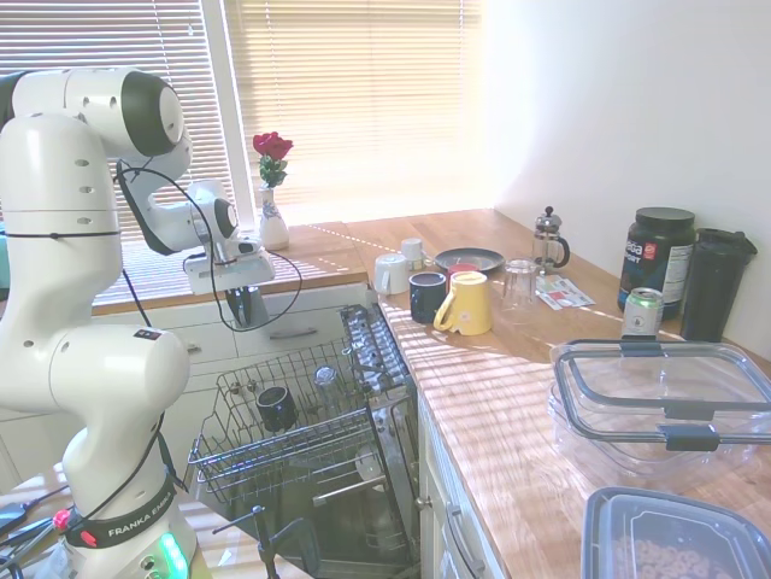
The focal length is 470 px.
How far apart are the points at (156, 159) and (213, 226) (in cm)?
23.0
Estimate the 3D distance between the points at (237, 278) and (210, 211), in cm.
20.7
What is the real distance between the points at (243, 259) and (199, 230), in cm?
15.8
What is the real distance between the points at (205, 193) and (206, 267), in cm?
19.0
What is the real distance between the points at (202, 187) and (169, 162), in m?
0.263
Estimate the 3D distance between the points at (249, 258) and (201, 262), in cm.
11.3
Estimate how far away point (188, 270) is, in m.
1.109
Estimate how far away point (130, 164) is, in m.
0.768
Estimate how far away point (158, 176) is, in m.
0.780
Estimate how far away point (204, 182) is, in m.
1.027
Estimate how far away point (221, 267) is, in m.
1.113
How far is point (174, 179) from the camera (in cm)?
79.9
